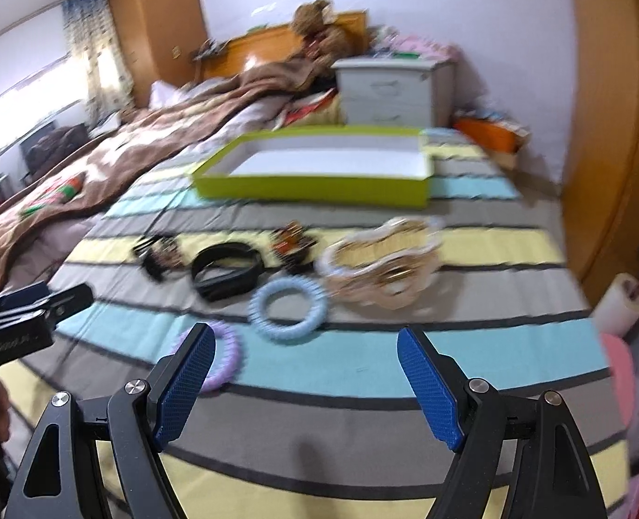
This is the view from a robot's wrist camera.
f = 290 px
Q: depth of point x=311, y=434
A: 13.2 cm.
